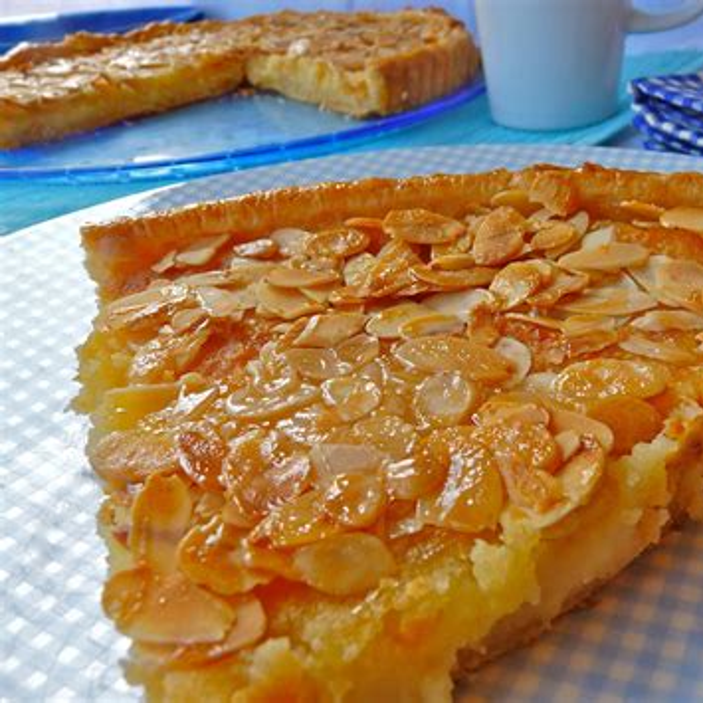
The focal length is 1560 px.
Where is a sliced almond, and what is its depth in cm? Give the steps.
Pixel: (454, 357)
Endpoints: (395, 347), (513, 369)
Apparent span = √((513 - 395)² + (369 - 347)²) = 120 px
Actual span ≈ 2.0 cm
Depth = focal length · actual span / apparent span = 1560 · 2.0 / 120 = 26.0 cm
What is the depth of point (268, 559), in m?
0.213
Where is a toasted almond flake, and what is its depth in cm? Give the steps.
Pixel: (165, 608)
Endpoints: (103, 595), (230, 624)
Apparent span = √((230 - 103)² + (624 - 595)²) = 130 px
Actual span ≈ 1.7 cm
Depth = focal length · actual span / apparent span = 1560 · 1.7 / 130 = 20.4 cm
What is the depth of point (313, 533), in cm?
21.7
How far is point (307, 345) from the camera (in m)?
0.262
